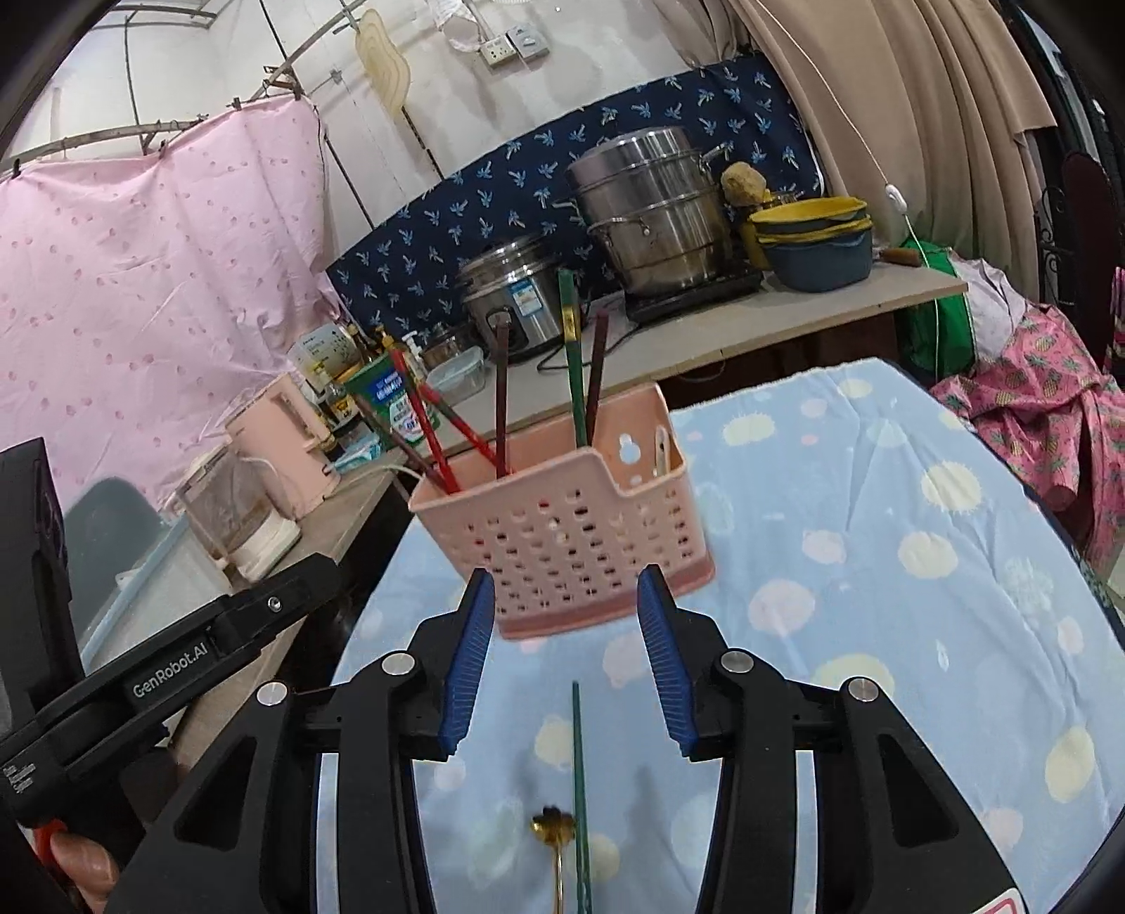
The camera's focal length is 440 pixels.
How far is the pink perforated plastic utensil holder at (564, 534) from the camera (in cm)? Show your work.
Physical span: about 17.6 cm
Opposite edges: (454, 565), (688, 479)
Span in the image = sqrt((688 - 454)^2 + (565 - 479)^2) = 249 px
Distance from the camera = focal length * physical span / span in the image = 440 * 17.6 / 249 = 31.1 cm
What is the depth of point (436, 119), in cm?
93.7
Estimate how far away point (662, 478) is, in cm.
27.2
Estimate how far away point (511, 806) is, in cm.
22.2
